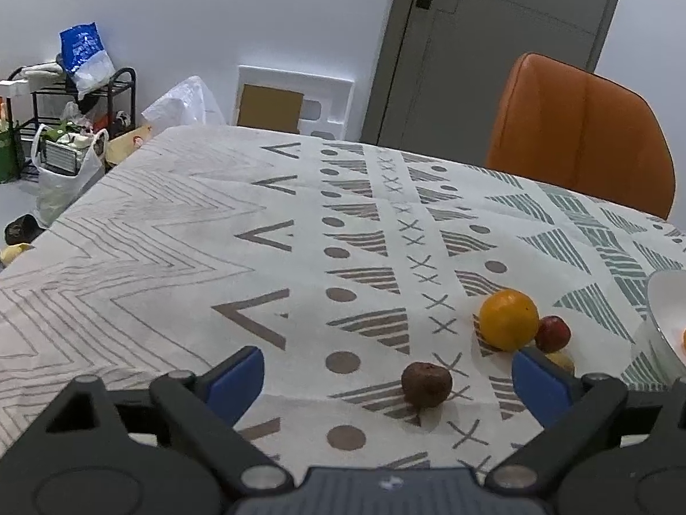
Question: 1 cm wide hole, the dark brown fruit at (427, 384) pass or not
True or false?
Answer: false

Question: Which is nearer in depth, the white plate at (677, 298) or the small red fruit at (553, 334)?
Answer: small red fruit

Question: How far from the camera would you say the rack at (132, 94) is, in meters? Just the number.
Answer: 1.489

